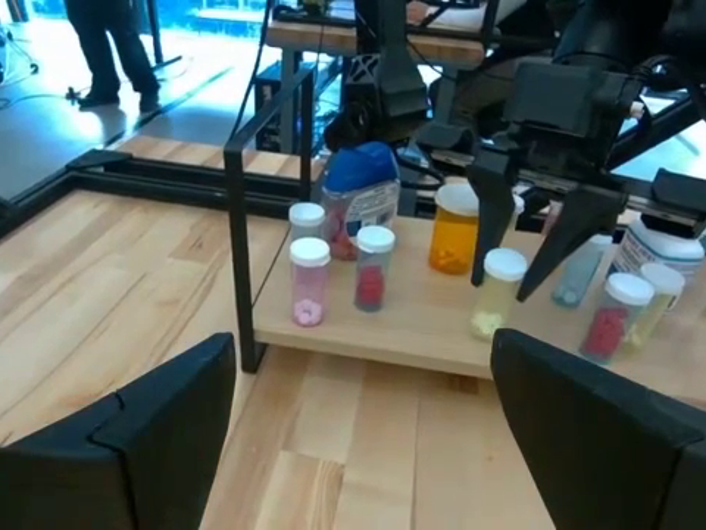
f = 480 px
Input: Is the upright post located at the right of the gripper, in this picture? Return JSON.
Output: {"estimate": false}
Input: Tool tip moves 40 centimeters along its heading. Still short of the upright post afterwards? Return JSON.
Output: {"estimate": false}
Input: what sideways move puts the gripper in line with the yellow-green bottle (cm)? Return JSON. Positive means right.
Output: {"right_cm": 10.9}
